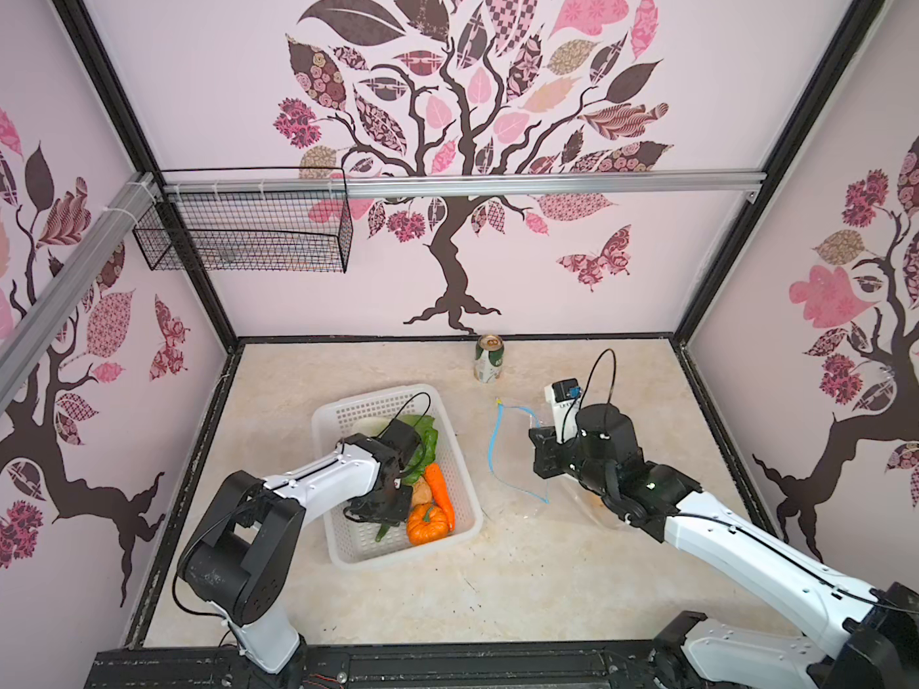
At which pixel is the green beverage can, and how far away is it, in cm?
(488, 357), 106.7 cm
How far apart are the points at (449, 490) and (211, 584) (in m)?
0.526
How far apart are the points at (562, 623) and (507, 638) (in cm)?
10.0
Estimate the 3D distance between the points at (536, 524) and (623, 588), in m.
0.183
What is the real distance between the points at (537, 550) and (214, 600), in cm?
59.5
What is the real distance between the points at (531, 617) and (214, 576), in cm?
56.1
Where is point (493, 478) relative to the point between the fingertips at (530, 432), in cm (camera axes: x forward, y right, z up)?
1.3, -6.1, -8.2
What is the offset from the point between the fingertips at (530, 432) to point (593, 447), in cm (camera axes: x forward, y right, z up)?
-20.0, 4.2, 0.0
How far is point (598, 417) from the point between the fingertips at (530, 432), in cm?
20.9
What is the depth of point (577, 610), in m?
0.822
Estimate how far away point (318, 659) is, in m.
0.770
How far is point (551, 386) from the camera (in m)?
0.720
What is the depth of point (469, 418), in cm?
107.7
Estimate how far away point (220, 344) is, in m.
1.246
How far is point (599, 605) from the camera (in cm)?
83.0
